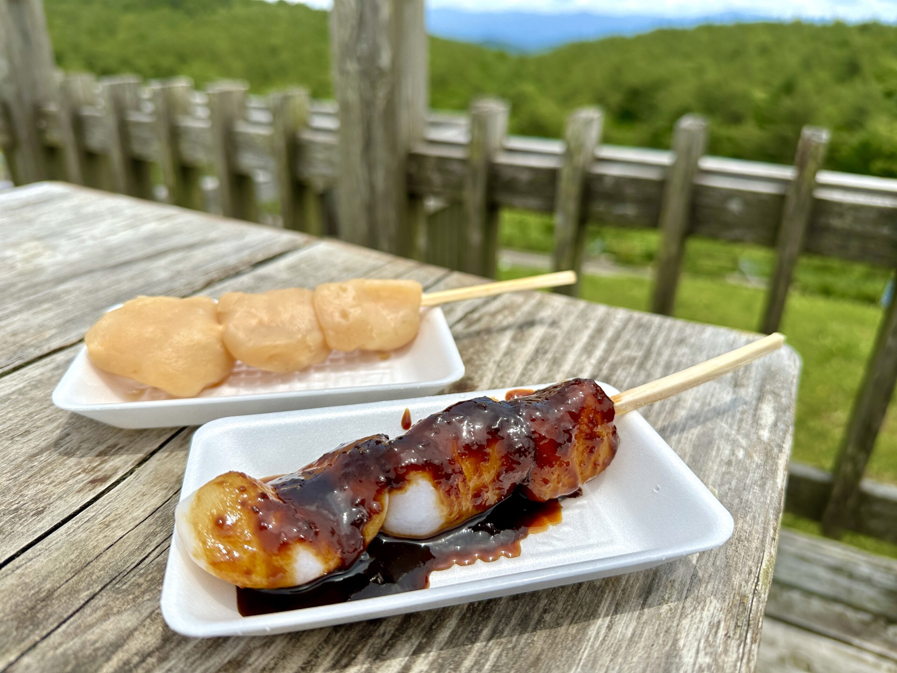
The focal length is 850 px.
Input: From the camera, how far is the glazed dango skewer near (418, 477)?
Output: 21.9 centimeters
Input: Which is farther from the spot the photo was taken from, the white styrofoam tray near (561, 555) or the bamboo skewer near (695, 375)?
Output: The bamboo skewer
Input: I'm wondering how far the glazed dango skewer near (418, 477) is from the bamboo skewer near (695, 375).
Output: 9.5 centimeters
